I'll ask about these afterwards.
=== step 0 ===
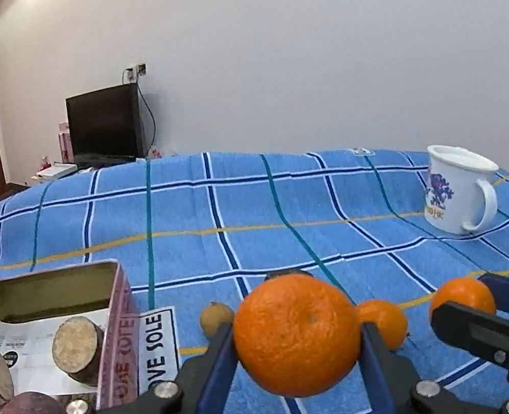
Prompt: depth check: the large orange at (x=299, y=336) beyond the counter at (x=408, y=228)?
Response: no

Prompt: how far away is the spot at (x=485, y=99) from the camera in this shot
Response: Relative to the camera, the spot at (x=485, y=99) sits at a depth of 0.923 m.

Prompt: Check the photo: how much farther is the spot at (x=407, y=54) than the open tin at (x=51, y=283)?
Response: Compared with the open tin at (x=51, y=283), the spot at (x=407, y=54) is farther from the lens by 0.817 m.

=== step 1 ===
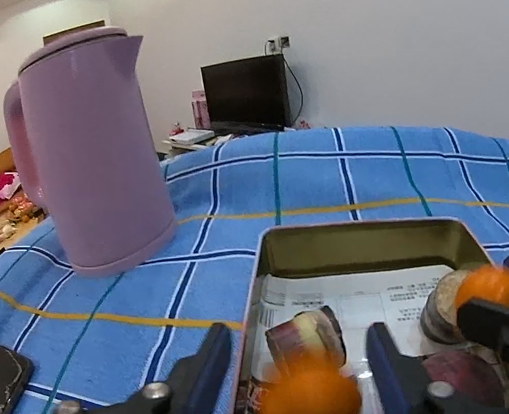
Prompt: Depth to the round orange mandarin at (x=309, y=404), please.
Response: The estimated depth of the round orange mandarin at (x=309, y=404) from the camera is 0.094 m.

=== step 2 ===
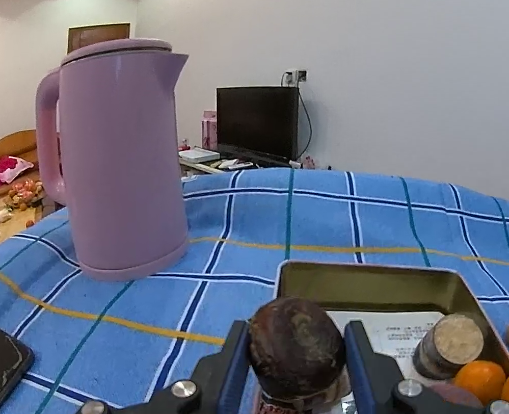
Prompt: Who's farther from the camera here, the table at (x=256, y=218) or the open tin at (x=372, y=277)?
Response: Between the table at (x=256, y=218) and the open tin at (x=372, y=277), the one lying at greater depth is the table.

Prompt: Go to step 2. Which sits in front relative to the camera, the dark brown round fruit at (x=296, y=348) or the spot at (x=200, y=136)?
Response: Comparing how far the dark brown round fruit at (x=296, y=348) and the spot at (x=200, y=136) are from the camera, the nearer is the dark brown round fruit at (x=296, y=348).

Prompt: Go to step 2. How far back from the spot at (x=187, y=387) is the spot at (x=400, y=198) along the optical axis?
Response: The extra depth of the spot at (x=400, y=198) over the spot at (x=187, y=387) is 0.301 m.

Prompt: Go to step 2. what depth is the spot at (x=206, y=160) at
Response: The photo places the spot at (x=206, y=160) at a depth of 2.204 m.

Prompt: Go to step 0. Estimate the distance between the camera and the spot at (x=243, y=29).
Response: The spot at (x=243, y=29) is at a depth of 1.307 m.

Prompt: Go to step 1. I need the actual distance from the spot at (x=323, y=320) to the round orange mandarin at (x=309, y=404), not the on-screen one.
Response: The round orange mandarin at (x=309, y=404) lies at a distance from the spot at (x=323, y=320) of about 0.055 m.

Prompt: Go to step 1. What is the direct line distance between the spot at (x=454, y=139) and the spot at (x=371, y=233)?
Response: The direct distance between the spot at (x=454, y=139) and the spot at (x=371, y=233) works out to 0.245 m.

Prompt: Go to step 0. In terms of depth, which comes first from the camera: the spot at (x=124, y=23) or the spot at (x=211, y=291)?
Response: Of the two, the spot at (x=124, y=23) and the spot at (x=211, y=291), the one nearest the camera is the spot at (x=211, y=291).

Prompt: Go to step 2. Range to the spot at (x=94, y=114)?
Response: The spot at (x=94, y=114) has a depth from the camera of 0.241 m.

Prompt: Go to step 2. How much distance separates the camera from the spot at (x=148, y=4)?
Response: The distance from the camera to the spot at (x=148, y=4) is 3.214 m.

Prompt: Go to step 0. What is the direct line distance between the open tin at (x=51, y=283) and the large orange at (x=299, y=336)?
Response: The actual distance between the open tin at (x=51, y=283) and the large orange at (x=299, y=336) is close to 0.217 m.

